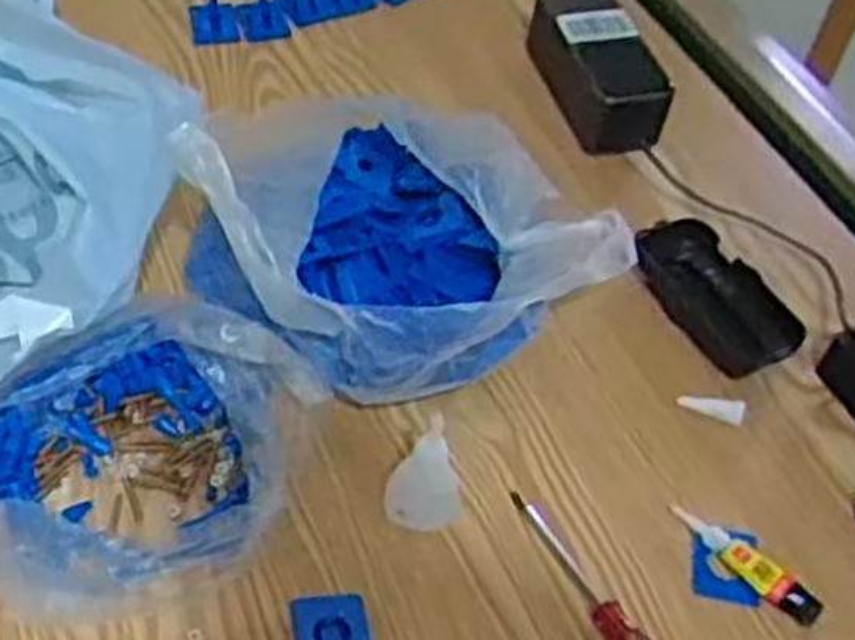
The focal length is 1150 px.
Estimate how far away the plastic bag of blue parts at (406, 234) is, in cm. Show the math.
Edges: (188, 251), (636, 251)
Actual size ≈ 24.3 cm
Size in the image = 636 - 188 = 448 px
Distance = focal length × actual size / size in the image = 1150 × 24.3 / 448 = 62.4 cm
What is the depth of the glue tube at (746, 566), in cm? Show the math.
Edges: (676, 505), (816, 622)
Actual size ≈ 9.0 cm
Size in the image = √((816 - 676)² + (622 - 505)²) = 182 px
Distance = focal length × actual size / size in the image = 1150 × 9.0 / 182 = 56.9 cm
